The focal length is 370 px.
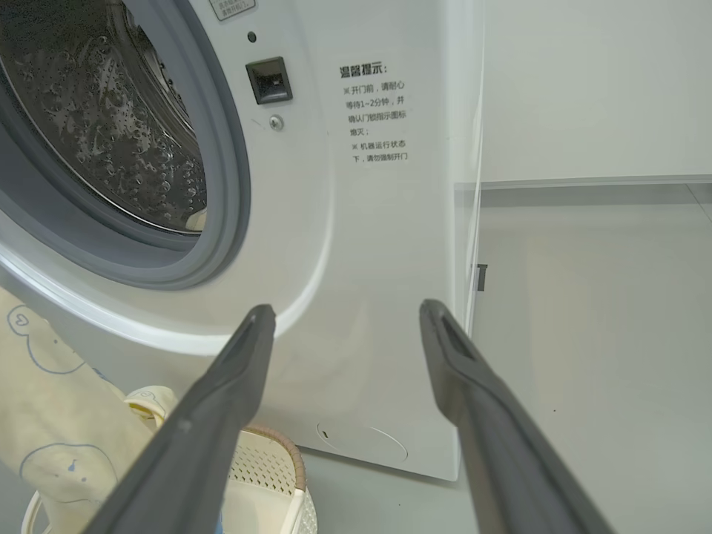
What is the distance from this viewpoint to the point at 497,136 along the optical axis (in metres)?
0.70

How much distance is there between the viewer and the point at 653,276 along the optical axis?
0.62m

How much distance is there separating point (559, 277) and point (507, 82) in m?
0.36

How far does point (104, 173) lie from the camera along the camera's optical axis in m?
0.45

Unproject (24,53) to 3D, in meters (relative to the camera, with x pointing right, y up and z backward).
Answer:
(-0.343, 0.220, -0.349)

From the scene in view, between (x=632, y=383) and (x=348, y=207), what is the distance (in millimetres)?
514

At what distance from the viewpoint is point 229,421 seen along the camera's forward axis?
0.08 metres

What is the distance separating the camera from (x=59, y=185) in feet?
1.27

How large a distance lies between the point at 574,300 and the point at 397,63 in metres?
0.60

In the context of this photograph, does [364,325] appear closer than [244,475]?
Yes

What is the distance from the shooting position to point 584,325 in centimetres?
57.7

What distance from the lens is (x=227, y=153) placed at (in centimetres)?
23.3

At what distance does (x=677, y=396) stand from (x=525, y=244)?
35.8 cm

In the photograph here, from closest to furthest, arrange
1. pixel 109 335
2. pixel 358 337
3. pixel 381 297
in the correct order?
pixel 381 297 < pixel 358 337 < pixel 109 335

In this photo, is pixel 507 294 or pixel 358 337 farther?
pixel 507 294

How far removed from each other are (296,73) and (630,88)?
2.221ft

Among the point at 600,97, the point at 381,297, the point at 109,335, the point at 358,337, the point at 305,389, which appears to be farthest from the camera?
the point at 600,97

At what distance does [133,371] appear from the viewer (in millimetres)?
482

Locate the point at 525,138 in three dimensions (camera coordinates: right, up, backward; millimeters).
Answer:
(323, 246, -693)

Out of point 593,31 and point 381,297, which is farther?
point 593,31

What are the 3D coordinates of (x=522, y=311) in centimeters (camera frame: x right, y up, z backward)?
(28.3, -7.4, -62.2)

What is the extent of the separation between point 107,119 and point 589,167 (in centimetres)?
82.1

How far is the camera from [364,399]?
344mm
